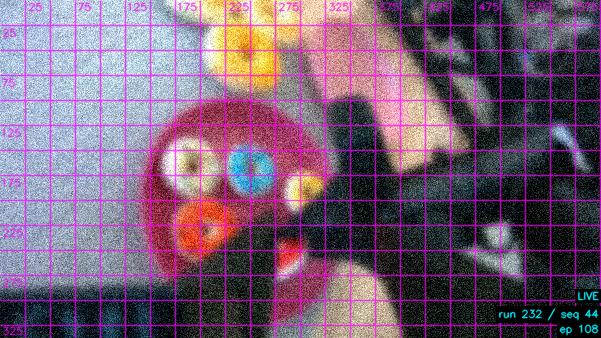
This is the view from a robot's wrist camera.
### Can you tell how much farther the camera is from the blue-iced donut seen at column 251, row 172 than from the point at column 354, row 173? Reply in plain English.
Along the optical axis, the blue-iced donut seen at column 251, row 172 is offset behind the point at column 354, row 173 by 0.099 m.

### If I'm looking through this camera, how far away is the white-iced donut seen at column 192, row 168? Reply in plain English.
The camera sees the white-iced donut seen at column 192, row 168 at a depth of 0.246 m.

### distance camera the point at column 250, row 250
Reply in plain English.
The distance from the camera to the point at column 250, row 250 comes out to 0.074 m.

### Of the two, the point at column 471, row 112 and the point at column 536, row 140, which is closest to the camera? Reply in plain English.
Between the point at column 471, row 112 and the point at column 536, row 140, the one more in the foreground is the point at column 536, row 140.

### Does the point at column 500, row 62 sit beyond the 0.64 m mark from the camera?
yes

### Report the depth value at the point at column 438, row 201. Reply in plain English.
The point at column 438, row 201 is at a depth of 0.202 m.

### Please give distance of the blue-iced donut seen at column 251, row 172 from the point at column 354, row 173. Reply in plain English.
The straight-line distance between the blue-iced donut seen at column 251, row 172 and the point at column 354, row 173 is 0.127 m.

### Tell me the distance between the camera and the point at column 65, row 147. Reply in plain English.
Measured from the camera, the point at column 65, row 147 is 0.208 m away.

